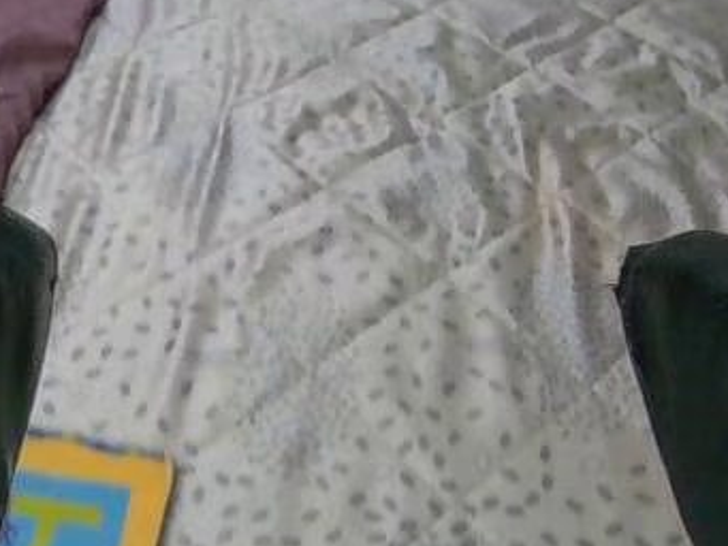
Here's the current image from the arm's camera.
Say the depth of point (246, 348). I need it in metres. approximately 0.437 metres
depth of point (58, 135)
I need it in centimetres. approximately 51.9 centimetres
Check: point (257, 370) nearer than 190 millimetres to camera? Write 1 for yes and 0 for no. 0
